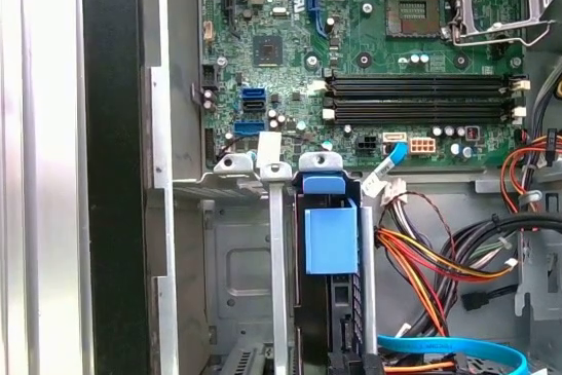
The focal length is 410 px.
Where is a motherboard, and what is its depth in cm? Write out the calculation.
Pixel: (336, 57)
Edge pixels: (202, 67), (522, 67)
Span in the image = 522 − 202 = 320 px
Physical span ≈ 24.1 cm
Depth = focal length × physical span ÷ span in the image = 410 × 24.1 ÷ 320 = 30.9 cm
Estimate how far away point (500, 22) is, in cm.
31.0
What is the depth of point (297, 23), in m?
0.300
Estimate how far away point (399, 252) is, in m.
0.257
